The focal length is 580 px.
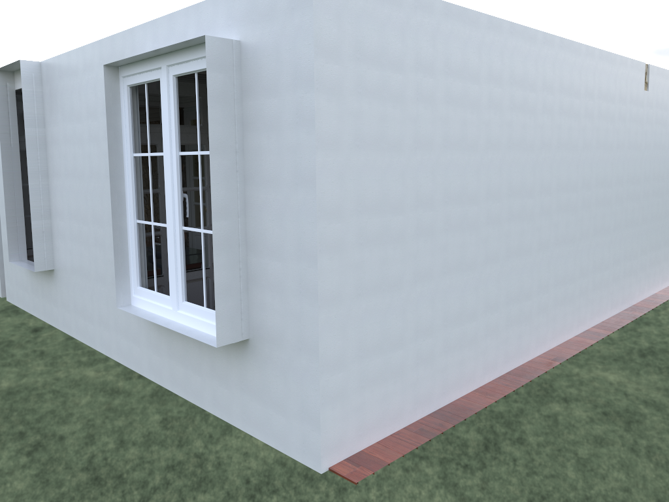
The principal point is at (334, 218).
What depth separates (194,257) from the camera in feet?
20.3

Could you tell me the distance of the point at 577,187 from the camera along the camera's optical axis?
5.90m

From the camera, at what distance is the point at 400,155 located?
12.7 ft

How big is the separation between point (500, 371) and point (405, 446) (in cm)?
154

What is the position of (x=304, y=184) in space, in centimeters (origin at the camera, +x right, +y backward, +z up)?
(-18, -343, 21)

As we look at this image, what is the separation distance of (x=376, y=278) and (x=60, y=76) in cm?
424

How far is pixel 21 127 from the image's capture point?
318 inches

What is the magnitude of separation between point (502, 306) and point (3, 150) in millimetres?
6025

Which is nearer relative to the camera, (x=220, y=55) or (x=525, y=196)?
(x=220, y=55)

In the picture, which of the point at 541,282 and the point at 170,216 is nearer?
the point at 170,216

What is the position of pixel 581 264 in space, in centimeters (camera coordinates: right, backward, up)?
(261, -609, -48)

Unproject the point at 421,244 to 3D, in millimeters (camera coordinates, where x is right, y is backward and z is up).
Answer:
(613, -4095, -185)

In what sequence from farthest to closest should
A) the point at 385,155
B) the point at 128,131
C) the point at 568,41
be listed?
the point at 568,41, the point at 128,131, the point at 385,155

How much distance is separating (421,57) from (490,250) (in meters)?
1.73

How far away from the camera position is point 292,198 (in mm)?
3512

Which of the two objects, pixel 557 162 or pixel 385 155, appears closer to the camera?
pixel 385 155

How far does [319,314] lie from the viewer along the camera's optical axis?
11.3 feet

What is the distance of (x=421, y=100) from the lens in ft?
13.1

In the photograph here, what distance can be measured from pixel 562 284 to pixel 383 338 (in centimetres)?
274

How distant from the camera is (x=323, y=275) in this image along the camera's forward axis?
344cm

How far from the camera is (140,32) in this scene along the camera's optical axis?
4687 mm

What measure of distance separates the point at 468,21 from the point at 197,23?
1.98m

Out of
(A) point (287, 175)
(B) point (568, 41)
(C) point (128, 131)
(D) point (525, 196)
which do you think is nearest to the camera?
(A) point (287, 175)
